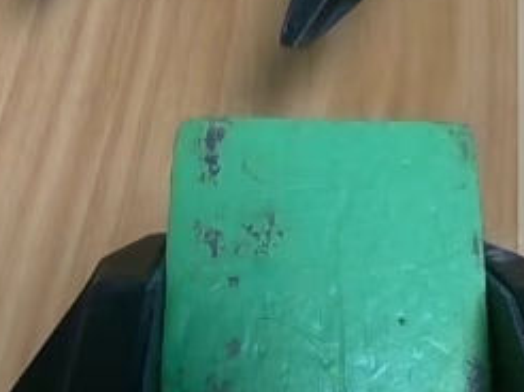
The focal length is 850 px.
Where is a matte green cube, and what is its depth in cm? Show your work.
Position in the image: (322, 275)
Opposite edges: (165, 303), (486, 303)
Size in the image = 486 - 165 = 321 px
Real size: about 3.8 cm
Distance = focal length * real size / size in the image = 850 * 3.8 / 321 = 10.1 cm
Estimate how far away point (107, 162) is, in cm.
22.8
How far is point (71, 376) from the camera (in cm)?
8.7
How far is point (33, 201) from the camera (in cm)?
22.3
